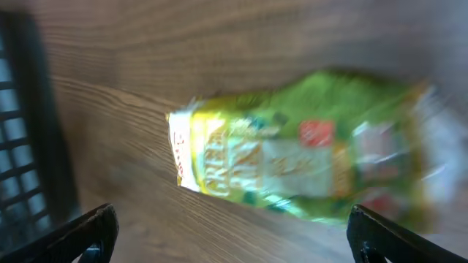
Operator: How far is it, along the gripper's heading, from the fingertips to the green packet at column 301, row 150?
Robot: That'd be 4.3 centimeters.
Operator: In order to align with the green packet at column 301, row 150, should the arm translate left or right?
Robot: Right, I think.
